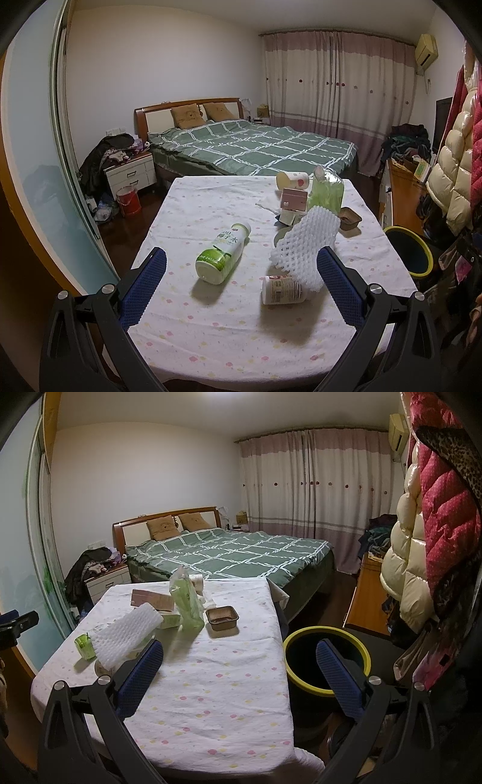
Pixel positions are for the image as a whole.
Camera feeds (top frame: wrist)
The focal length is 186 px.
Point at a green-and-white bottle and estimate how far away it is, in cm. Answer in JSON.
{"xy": [223, 253], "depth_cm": 29.9}
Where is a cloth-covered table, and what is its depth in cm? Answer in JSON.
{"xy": [211, 331], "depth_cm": 22.2}
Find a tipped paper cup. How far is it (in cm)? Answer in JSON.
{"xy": [288, 181], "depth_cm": 51.8}
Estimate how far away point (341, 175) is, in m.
1.310
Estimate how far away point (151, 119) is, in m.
2.037
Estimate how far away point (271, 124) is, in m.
3.486
